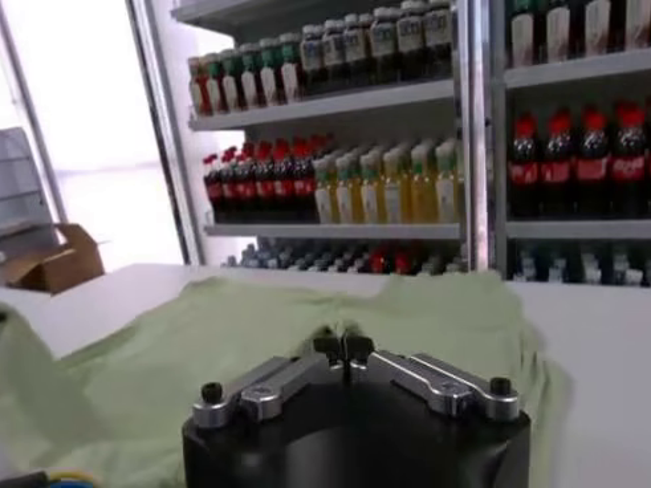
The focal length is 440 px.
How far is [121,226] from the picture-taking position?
274.3 cm

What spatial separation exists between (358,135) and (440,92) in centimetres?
50.1

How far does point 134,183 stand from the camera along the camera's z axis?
2577mm

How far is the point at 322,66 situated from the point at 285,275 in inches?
28.46

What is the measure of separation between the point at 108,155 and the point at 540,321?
2673mm

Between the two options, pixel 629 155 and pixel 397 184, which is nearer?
pixel 629 155

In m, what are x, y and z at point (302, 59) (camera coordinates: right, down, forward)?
(-0.063, -0.518, 1.238)

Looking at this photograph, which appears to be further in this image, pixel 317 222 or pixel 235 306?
pixel 317 222

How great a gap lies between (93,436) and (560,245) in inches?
46.98

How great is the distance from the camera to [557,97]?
1220mm

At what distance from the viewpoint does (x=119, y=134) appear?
250.4 centimetres

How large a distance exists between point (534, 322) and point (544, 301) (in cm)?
5.7

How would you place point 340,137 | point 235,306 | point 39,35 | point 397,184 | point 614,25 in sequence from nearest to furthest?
point 235,306
point 614,25
point 397,184
point 340,137
point 39,35

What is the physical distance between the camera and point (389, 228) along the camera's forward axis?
1.200 m

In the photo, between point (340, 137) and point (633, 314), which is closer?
point (633, 314)

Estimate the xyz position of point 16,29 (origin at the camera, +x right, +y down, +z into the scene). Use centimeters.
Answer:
(-182.9, -126.6, 262.0)

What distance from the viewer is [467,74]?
3.068 feet

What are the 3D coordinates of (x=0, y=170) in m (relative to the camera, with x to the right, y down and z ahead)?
(-2.160, -0.489, 2.933)

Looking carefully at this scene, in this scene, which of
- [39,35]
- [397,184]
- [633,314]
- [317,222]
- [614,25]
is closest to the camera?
[633,314]

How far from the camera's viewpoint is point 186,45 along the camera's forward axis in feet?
6.954

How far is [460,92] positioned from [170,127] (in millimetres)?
1764

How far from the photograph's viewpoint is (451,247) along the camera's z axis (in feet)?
4.395

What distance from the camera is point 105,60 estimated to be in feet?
7.803
